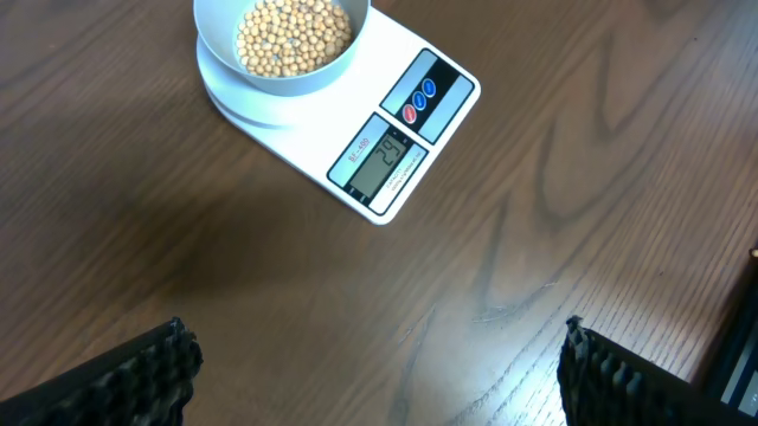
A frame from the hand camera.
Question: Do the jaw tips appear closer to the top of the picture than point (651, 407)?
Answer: Yes.

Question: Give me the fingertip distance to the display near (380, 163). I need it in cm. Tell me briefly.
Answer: roughly 22.3 centimeters

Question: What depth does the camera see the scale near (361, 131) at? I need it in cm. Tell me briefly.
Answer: 30.7 centimeters.

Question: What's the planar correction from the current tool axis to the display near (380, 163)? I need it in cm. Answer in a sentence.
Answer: Go 0.1 centimeters left and 2.7 centimeters down.

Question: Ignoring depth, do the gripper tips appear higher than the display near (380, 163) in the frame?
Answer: No.

